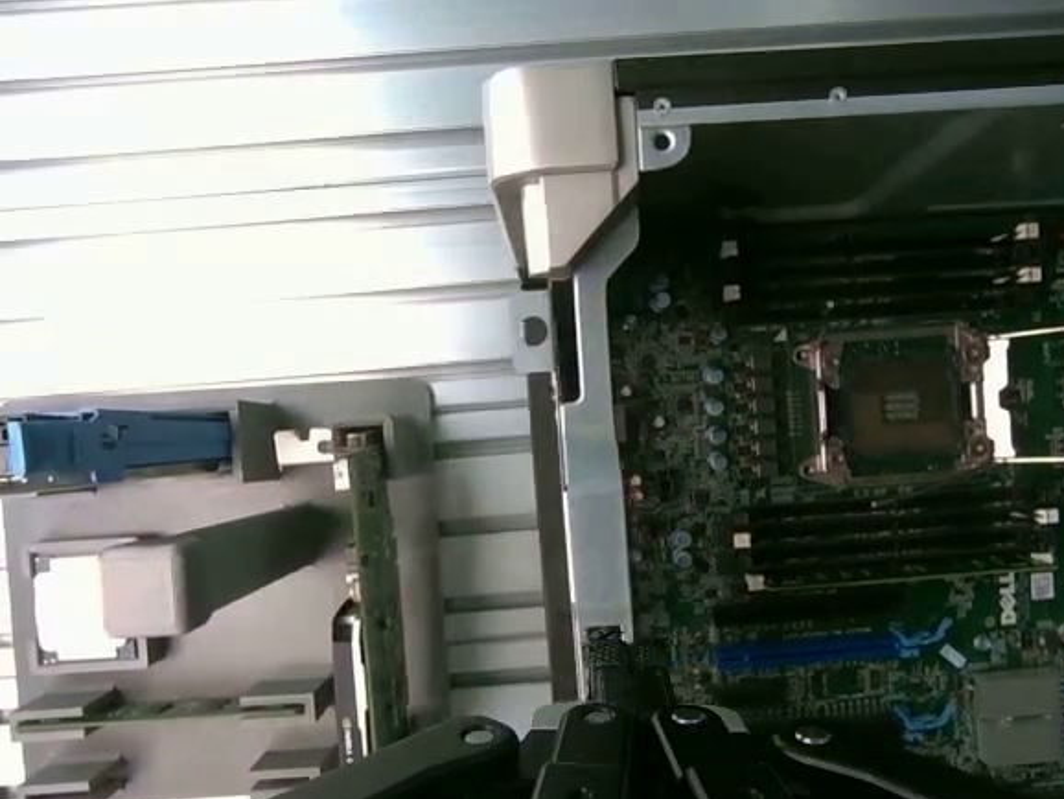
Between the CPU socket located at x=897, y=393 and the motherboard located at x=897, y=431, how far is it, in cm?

The distance of the motherboard located at x=897, y=431 from the CPU socket located at x=897, y=393 is about 1.9 centimeters.

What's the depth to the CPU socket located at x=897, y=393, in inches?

Relative to the camera, the CPU socket located at x=897, y=393 sits at a depth of 13.9 inches.

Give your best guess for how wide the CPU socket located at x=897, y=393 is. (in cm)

Side to side, the width of the CPU socket located at x=897, y=393 is about 8.2 centimeters.

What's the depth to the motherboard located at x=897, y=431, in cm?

The distance from the camera to the motherboard located at x=897, y=431 is 35.3 centimeters.

